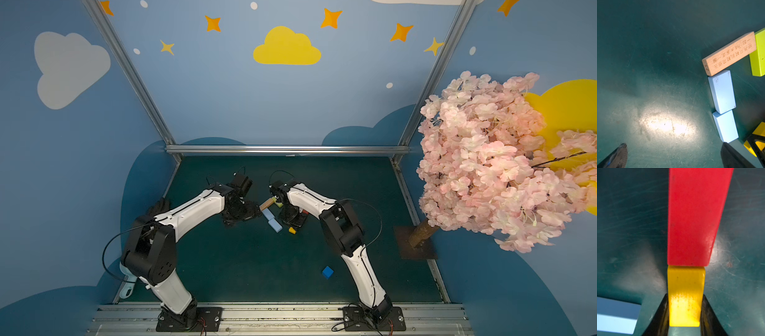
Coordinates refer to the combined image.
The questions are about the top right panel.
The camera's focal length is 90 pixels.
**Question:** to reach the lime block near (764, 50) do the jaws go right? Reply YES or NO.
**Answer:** YES.

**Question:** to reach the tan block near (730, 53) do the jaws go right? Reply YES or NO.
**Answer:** YES.

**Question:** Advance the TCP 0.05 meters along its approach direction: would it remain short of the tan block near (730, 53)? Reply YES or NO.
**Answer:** YES.

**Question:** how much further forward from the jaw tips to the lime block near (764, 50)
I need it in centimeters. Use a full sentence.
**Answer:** The remaining forward travel before the fingers are even with the lime block near (764, 50) is 8.1 centimeters.

